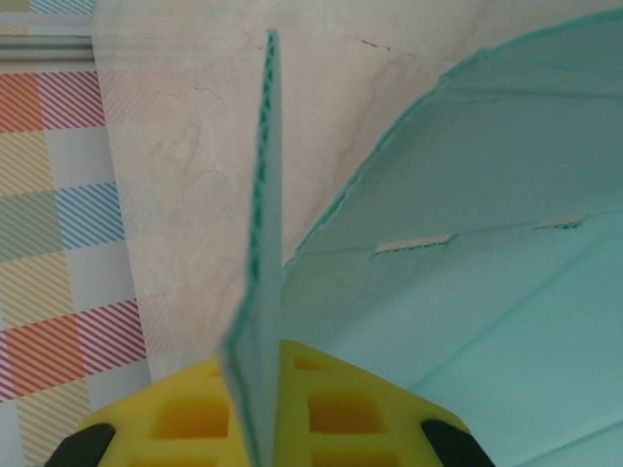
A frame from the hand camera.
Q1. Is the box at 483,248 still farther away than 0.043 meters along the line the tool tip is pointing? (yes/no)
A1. Yes

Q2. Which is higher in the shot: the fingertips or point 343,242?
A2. Point 343,242

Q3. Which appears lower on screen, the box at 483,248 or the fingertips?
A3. The fingertips

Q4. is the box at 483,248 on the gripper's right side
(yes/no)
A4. Yes

